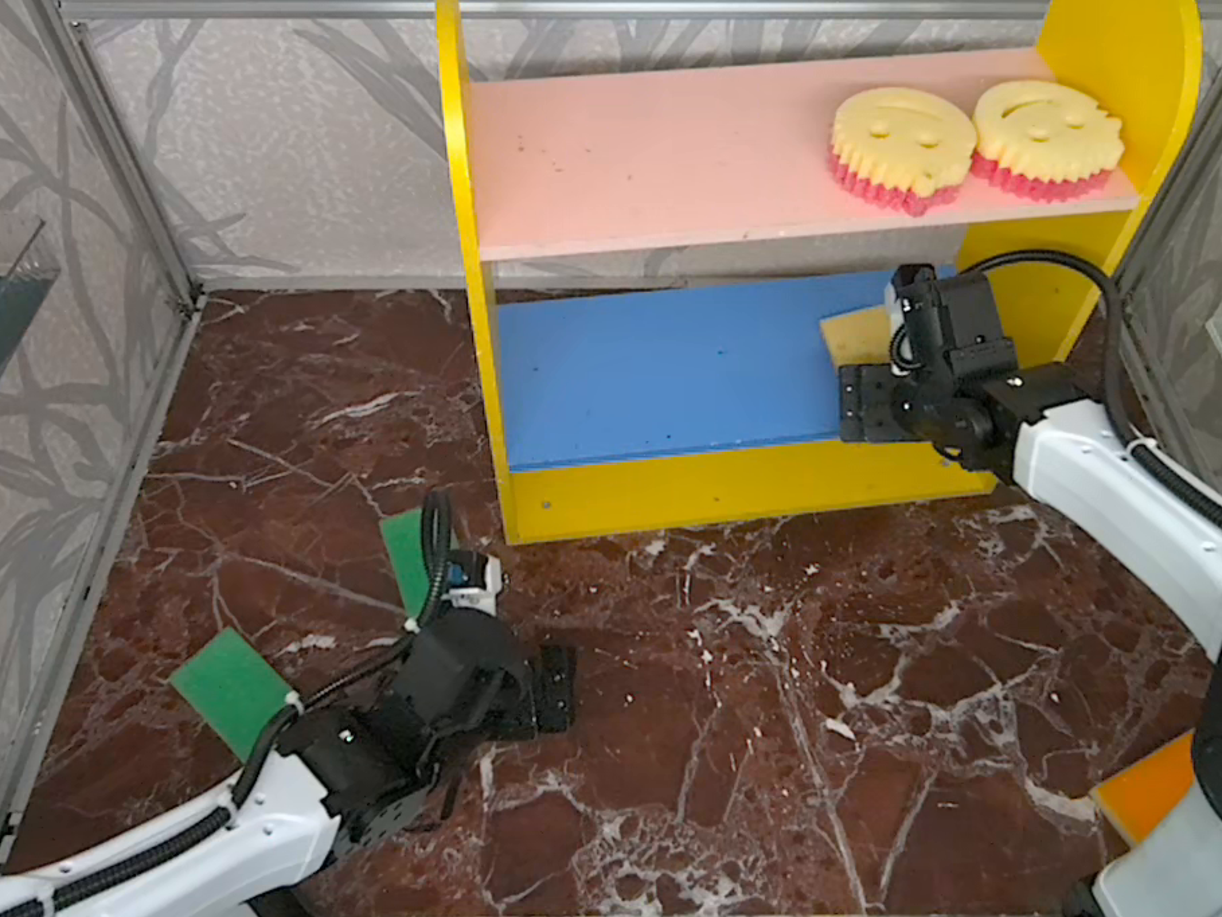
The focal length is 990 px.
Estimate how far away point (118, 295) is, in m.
1.147
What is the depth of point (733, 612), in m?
0.959
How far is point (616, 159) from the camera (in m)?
0.757
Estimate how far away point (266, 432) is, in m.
1.100
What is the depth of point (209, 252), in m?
1.237
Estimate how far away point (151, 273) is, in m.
1.208
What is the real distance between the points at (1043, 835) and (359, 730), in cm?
58.4
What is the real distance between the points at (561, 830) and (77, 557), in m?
0.596
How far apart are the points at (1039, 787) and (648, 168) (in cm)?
62.5
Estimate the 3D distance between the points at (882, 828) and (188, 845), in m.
0.569
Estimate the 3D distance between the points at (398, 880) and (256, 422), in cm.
51.7
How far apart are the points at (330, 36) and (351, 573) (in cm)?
54.9
